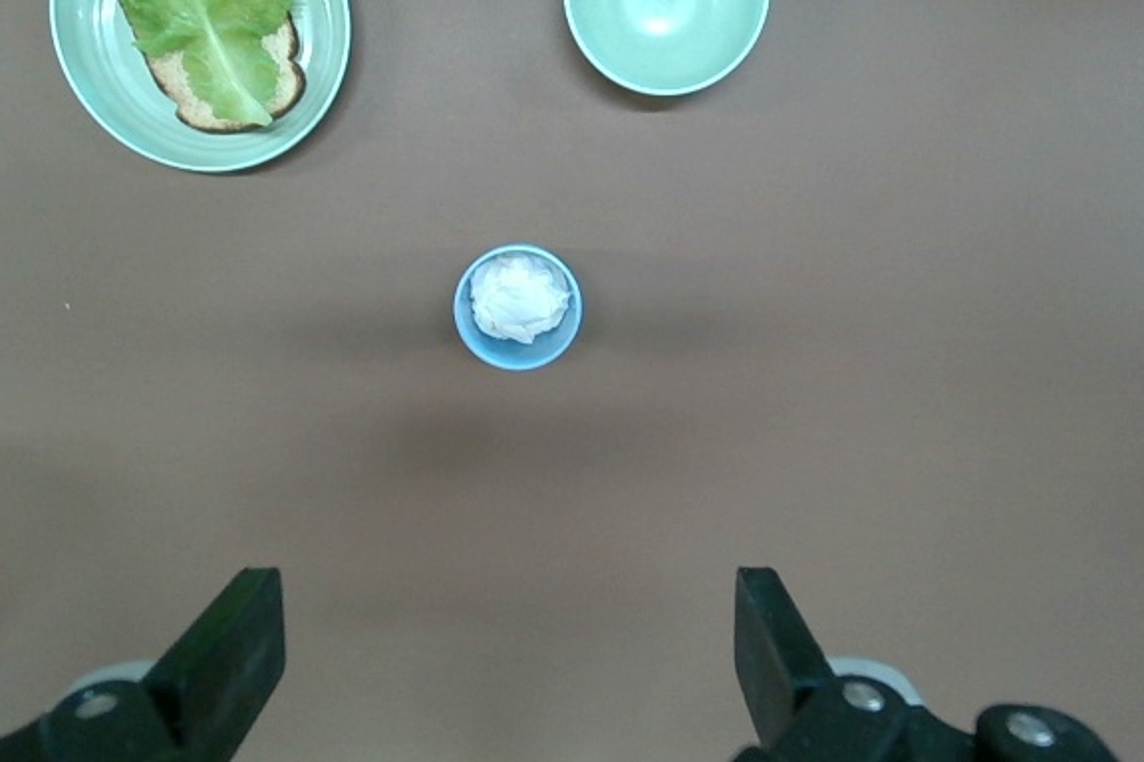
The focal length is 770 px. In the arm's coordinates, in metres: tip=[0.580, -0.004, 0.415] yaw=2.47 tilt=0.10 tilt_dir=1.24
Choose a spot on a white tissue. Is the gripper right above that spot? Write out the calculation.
White tissue: pixel (521, 294)
Spot straight below the gripper: (525, 289)
Gap right in the picture ≈ -0.003 m
Gap up in the picture ≈ -0.002 m
Picture right, in the arm's axes = (cos(yaw), sin(yaw)) = (cos(2.47), sin(2.47)) = (-0.783, 0.622)
Picture up, in the arm's axes = (-sin(yaw), cos(yaw)) = (-0.622, -0.783)
Move = gap right * picture right + gap up * picture up = -0.003 * (-0.783, 0.622) + (-0.002) * (-0.622, -0.783) = (0.004, 0.000) m
Goal = tip + move = (0.580, -0.004) + (0.004, 0.000) = (0.584, -0.004) m
Length of the move = sqrt(0.004^2 + 0.000^2) = 0.004 m
Lined up (within 0.02 m)? 0.004 < 0.02, so yes
